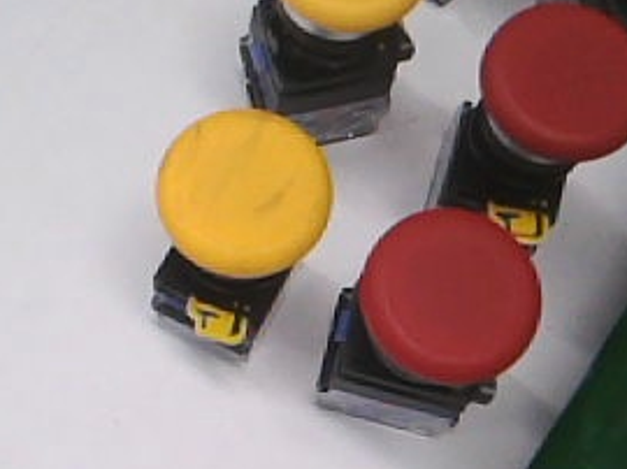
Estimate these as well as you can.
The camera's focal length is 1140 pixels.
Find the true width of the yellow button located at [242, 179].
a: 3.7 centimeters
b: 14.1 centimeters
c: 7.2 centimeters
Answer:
a
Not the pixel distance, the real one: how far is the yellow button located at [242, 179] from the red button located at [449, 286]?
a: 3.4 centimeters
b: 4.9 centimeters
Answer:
b
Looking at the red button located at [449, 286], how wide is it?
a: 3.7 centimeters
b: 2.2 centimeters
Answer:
a
